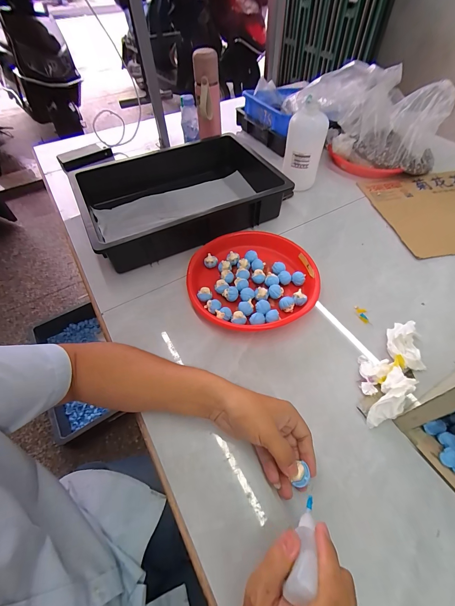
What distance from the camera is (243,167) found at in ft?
2.516

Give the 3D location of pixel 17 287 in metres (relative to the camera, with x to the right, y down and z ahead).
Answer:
(-1.132, -0.083, 1.475)

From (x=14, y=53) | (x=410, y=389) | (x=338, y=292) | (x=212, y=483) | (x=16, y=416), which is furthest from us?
(x=14, y=53)

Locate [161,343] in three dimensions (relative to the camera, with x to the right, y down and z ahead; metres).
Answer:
(-0.121, 0.074, 0.502)

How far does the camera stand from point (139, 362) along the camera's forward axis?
1.278 ft

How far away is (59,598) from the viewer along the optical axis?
282 mm

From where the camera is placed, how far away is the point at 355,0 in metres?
1.666

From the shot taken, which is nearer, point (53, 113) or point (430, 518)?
point (430, 518)

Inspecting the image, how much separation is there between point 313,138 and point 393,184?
0.278 meters

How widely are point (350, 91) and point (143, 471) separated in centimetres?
113.4

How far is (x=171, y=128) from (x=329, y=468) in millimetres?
1161

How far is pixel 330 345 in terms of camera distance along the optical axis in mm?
479

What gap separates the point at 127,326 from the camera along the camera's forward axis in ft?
1.692

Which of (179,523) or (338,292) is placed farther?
(338,292)

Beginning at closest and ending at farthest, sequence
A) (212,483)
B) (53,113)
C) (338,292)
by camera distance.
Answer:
(212,483)
(338,292)
(53,113)

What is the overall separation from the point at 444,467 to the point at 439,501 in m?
0.041

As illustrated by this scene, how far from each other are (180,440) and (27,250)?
1761 mm

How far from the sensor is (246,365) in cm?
45.7

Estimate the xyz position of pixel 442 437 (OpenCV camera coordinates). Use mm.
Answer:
(288, 181, 367)

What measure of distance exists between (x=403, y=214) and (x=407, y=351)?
40.2 centimetres

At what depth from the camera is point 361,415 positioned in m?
0.406

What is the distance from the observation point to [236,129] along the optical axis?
968 millimetres
